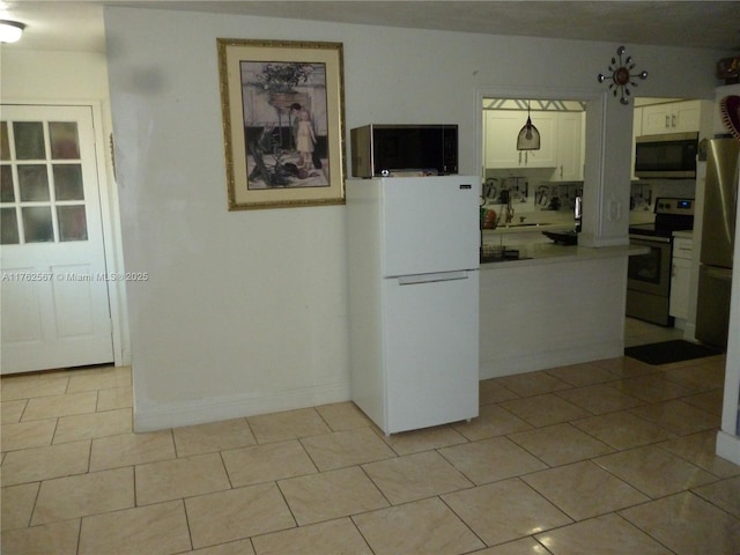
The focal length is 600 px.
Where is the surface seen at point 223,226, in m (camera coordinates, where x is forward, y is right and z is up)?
(3.44, -0.84, 0.29)

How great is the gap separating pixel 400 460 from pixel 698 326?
315cm

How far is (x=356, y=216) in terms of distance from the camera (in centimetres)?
346

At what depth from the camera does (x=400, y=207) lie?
310 cm

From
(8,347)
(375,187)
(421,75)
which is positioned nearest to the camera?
(375,187)

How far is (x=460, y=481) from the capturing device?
2850 mm

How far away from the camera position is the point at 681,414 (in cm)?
357

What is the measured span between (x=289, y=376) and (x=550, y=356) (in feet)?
6.37

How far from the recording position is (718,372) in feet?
14.0

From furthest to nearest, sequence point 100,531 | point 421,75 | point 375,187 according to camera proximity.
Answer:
point 421,75 > point 375,187 > point 100,531

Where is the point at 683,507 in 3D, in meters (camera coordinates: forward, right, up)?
(2.59, 1.35, -0.99)

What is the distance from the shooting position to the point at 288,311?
365 centimetres

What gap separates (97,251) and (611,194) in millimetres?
3814

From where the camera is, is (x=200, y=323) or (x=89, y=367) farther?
(x=89, y=367)

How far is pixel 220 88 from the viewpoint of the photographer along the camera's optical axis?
3305 mm

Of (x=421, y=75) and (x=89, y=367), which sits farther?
(x=89, y=367)

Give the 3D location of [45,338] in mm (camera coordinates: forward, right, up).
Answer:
(4473, -2409, -451)

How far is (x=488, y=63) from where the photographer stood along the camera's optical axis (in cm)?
389

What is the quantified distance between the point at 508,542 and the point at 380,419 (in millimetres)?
1122

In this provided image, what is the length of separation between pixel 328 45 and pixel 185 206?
1.23 meters

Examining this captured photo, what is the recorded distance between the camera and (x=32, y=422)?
3.62 metres

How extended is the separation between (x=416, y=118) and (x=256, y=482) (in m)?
2.31
